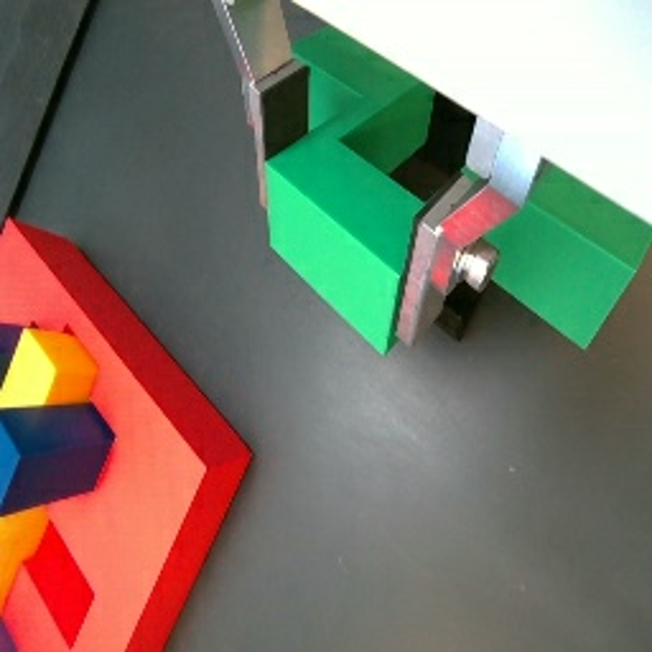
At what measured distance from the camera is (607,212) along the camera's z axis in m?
0.147

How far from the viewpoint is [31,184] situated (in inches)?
15.07

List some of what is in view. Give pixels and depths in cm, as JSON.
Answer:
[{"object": "board", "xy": [154, 459], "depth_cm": 23.5}]

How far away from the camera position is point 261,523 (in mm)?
266

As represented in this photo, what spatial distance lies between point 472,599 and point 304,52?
23.6cm

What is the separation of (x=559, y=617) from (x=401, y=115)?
0.205 m

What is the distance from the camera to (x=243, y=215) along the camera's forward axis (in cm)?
29.0

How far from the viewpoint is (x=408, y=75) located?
0.641 ft

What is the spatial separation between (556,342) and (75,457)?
271mm

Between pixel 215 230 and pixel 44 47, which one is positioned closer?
pixel 215 230

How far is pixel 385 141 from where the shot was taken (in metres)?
0.189

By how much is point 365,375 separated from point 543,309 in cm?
11.0

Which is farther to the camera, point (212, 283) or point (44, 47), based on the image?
point (44, 47)

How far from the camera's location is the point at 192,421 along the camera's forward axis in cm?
24.9

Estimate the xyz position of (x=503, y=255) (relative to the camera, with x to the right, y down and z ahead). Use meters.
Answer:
(0.076, -0.023, 0.164)

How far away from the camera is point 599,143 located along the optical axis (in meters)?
0.061

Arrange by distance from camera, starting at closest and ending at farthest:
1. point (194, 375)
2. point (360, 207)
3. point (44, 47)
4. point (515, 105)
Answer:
point (515, 105), point (360, 207), point (194, 375), point (44, 47)

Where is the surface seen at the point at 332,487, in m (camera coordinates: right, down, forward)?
(0.009, 0.075, 0.250)
